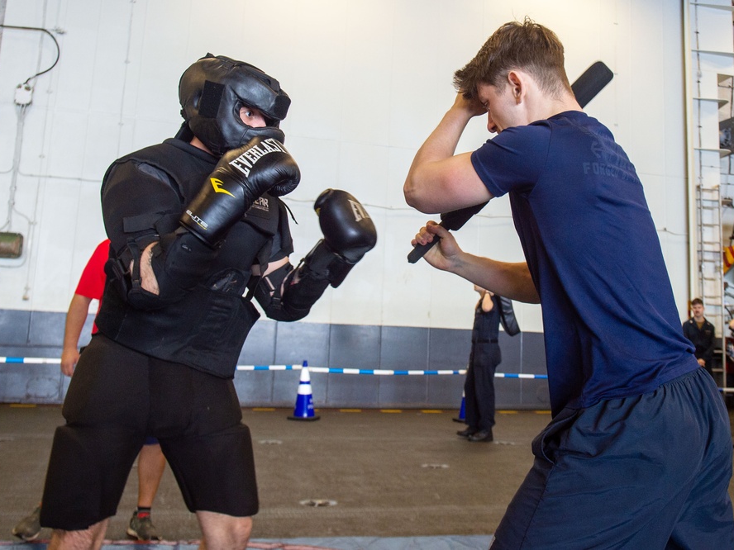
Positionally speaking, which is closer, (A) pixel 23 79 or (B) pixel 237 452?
(B) pixel 237 452

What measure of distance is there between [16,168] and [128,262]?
727 cm

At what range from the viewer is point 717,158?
35.6 feet

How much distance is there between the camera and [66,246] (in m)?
8.05

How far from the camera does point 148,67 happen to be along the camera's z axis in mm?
8372

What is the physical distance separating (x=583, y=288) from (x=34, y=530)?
2.87 metres

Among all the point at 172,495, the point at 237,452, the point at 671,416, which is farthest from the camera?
the point at 172,495

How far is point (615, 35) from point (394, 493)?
9.31 m

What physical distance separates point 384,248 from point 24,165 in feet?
16.0

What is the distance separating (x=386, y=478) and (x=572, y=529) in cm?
345

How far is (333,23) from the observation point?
9.12 meters

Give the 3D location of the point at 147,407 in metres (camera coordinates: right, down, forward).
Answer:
(-0.69, 0.42, 1.96)

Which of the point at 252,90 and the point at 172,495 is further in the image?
the point at 172,495

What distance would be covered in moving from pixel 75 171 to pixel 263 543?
259 inches

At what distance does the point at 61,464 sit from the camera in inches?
72.1

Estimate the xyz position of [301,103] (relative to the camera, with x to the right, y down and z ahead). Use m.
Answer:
(-0.94, -2.45, 8.89)

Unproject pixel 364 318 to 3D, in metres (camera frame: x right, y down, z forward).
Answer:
(-0.04, 0.63, 9.02)

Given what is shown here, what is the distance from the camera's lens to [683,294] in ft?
34.4

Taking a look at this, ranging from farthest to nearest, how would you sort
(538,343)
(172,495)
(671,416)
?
(538,343) > (172,495) > (671,416)

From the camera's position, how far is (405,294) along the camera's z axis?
9.22m

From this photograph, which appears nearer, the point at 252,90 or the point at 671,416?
the point at 671,416

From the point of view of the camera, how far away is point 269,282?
249cm

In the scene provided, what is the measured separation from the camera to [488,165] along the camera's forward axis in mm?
1549
